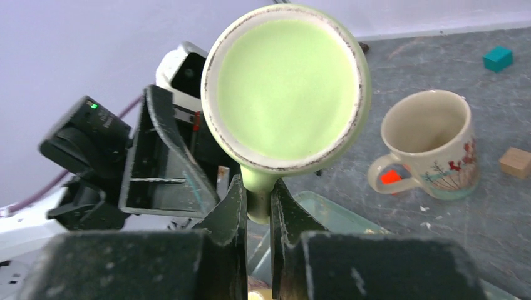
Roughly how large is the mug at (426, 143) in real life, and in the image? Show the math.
Actual span ≈ 12.9 cm
Endpoints: (422, 188), (432, 90)
Span in the image = √((432 - 422)² + (188 - 90)²) = 99 px
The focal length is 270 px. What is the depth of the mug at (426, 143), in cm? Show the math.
Depth = focal length · actual span / span in the image = 270 · 12.9 / 99 = 35.2 cm
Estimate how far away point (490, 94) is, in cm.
41.6
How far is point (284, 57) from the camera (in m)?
0.09
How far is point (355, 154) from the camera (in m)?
0.52
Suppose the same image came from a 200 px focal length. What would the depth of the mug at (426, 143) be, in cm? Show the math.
Depth = focal length · actual span / span in the image = 200 · 12.9 / 99 = 26.1 cm
